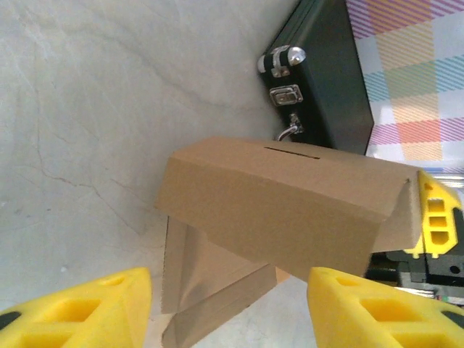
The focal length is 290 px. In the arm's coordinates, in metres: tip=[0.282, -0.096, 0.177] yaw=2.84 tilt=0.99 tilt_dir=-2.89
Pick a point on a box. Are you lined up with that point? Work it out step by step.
Box: at (293, 206)
Going straight down, the gripper lands at: (42, 229)
Error right in the picture ≈ 0.067 m
Error up in the picture ≈ 0.018 m
Picture right, in the arm's axes = (cos(yaw), sin(yaw)) = (cos(2.84), sin(2.84)) = (-0.955, 0.297)
Picture up, in the arm's axes = (-sin(yaw), cos(yaw)) = (-0.297, -0.955)
Move = error right * picture right + error up * picture up = 0.067 * (-0.955, 0.297) + 0.018 * (-0.297, -0.955) = (-0.069, 0.003) m
Goal = tip + move = (0.282, -0.096) + (-0.069, 0.003) = (0.213, -0.093) m
Length of the move = sqrt((-0.069)^2 + 0.003^2) = 0.069 m
Lined up (within 0.02 m)? 0.069 >= 0.02, so no
